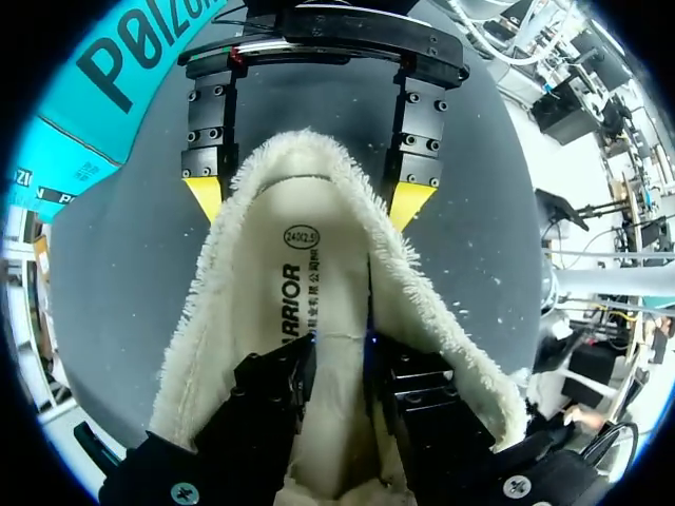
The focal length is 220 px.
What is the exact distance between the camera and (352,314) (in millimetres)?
109

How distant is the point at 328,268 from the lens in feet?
0.361

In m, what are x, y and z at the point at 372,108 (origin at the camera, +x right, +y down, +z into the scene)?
(0.022, -0.112, 0.137)

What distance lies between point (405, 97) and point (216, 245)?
0.321 feet

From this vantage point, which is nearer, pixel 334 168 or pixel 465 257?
pixel 334 168

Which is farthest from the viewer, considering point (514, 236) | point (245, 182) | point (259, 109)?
point (514, 236)

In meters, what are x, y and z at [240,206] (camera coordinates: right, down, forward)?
(-0.040, -0.021, 0.079)

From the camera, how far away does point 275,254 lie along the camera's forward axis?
0.354 feet

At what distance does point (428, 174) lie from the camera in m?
0.090

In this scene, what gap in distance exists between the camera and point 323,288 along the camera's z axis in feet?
0.361

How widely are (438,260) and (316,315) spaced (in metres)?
0.084

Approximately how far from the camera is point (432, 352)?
0.077 meters

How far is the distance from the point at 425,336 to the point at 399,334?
0.058ft

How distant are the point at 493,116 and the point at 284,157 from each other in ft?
0.723

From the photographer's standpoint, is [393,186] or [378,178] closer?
[393,186]

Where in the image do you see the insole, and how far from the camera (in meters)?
(307, 286), 0.109 meters

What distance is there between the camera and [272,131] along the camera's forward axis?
12.7 cm

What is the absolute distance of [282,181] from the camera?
0.349 ft
